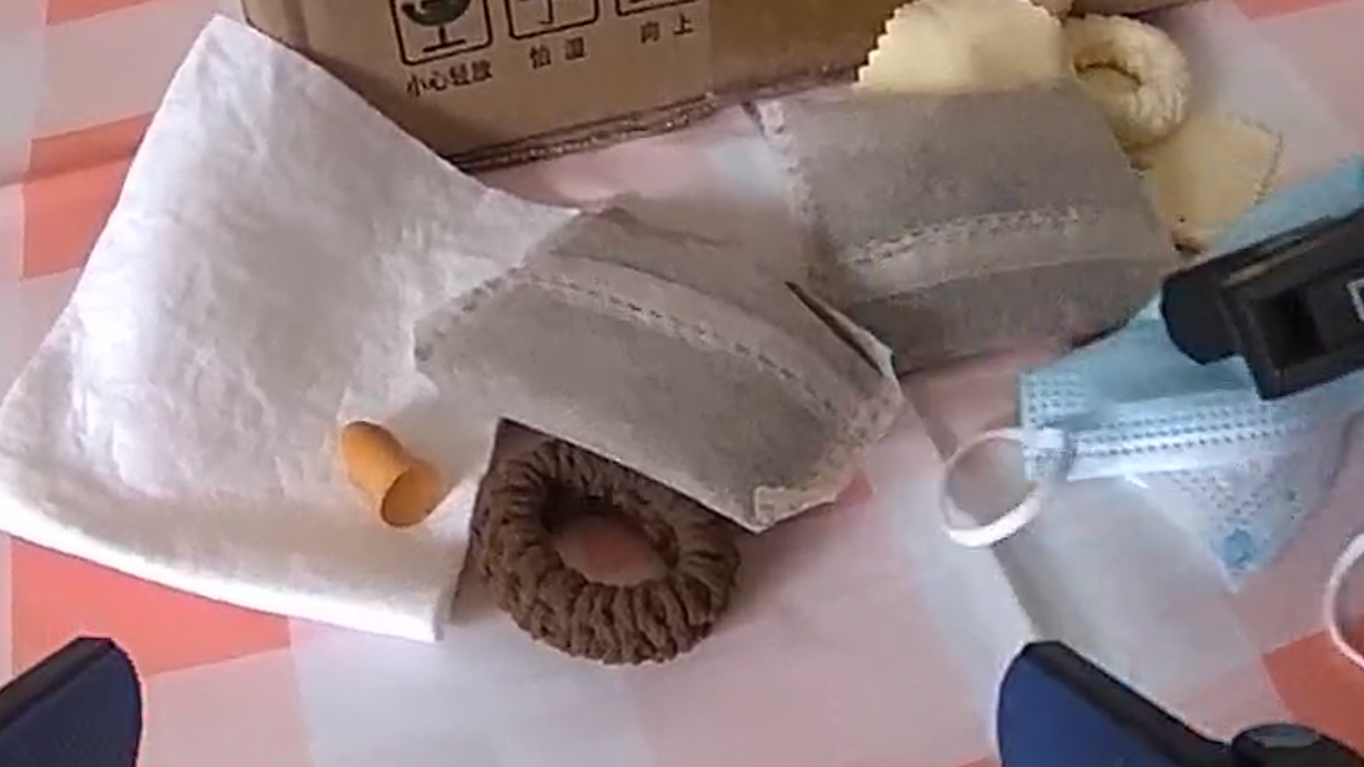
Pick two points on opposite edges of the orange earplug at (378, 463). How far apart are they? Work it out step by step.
Actual size ≈ 2.4 cm
Edge pixels: (342, 427), (430, 515)
Apparent size = sqrt((430 - 342)^2 + (515 - 427)^2) = 124 px
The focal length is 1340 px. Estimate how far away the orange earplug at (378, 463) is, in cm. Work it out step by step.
Depth = focal length * actual size / apparent size = 1340 * 2.4 / 124 = 25.9 cm
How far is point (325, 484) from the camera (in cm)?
24.8
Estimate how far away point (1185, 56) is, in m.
0.324
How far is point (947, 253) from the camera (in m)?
0.258
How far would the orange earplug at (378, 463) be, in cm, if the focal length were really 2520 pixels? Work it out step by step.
Depth = focal length * actual size / apparent size = 2520 * 2.4 / 124 = 48.8 cm
